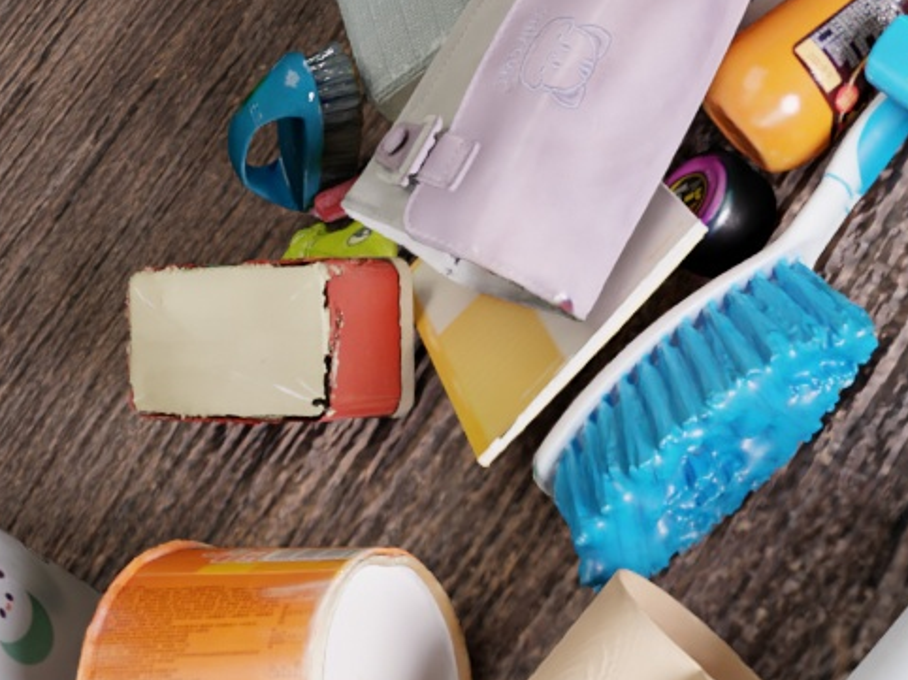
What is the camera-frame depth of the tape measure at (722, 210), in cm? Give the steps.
Edge pixels: (703, 152), (730, 269)
True span across the line of sight: about 5.5 cm
Span in the image = sqrt((730 - 703)^2 + (269 - 152)^2) = 120 px
Focal length: about 1730 px
Distance from the camera = focal length * true span / span in the image = 1730 * 5.5 / 120 = 79.3 cm
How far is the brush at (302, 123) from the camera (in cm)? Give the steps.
Edge pixels: (295, 52), (295, 211)
True span across the line of sight: about 8.9 cm
Span in the image = 211 - 52 = 159 px
Distance from the camera = focal length * true span / span in the image = 1730 * 8.9 / 159 = 96.8 cm
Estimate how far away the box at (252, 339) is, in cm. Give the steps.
Edge pixels: (127, 344), (415, 337)
True span across the line of sight: about 15.2 cm
Span in the image = sqrt((415 - 127)^2 + (344 - 337)^2) = 288 px
Distance from the camera = focal length * true span / span in the image = 1730 * 15.2 / 288 = 91.3 cm
